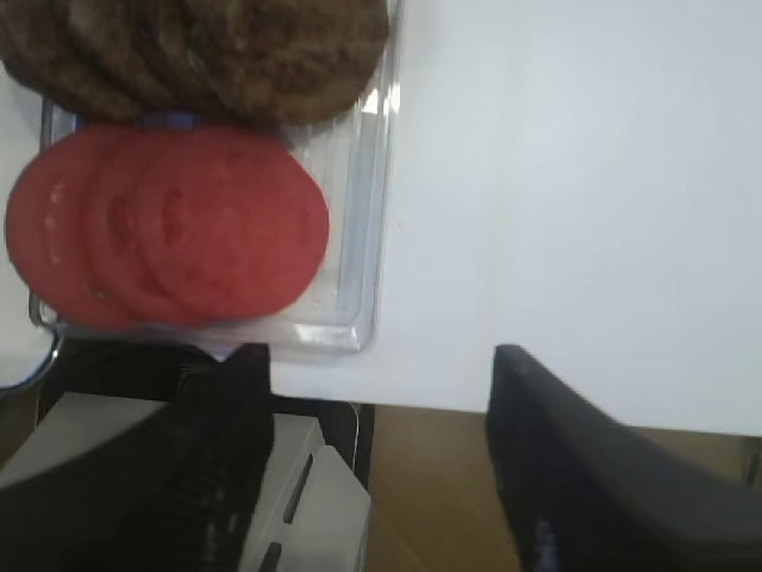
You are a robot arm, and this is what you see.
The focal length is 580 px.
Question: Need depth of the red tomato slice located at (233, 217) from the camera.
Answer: about 24.0 cm

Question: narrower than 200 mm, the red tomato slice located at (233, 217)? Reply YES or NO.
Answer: YES

